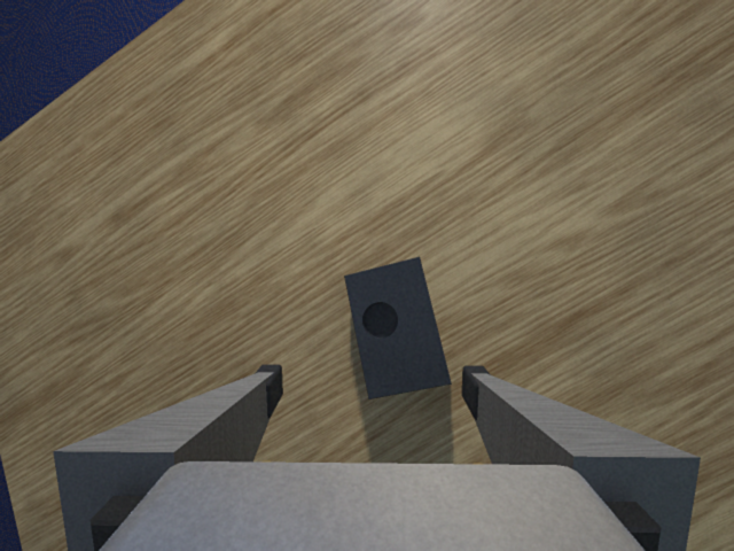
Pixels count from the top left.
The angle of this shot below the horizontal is 75°.
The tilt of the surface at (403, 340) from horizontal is 0°.
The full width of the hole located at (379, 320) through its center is 2.1 cm.
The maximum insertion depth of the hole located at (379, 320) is 0.9 cm.
